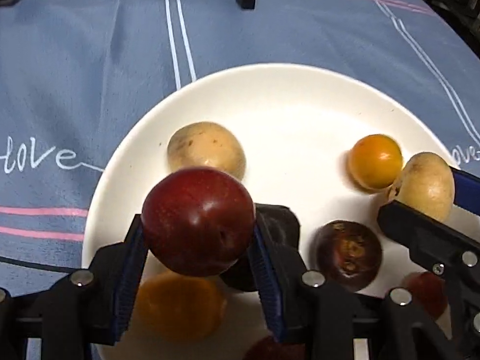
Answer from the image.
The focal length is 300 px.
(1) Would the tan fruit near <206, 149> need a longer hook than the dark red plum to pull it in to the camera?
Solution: Yes.
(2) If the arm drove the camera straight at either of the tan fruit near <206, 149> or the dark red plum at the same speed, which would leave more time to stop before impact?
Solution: The tan fruit.
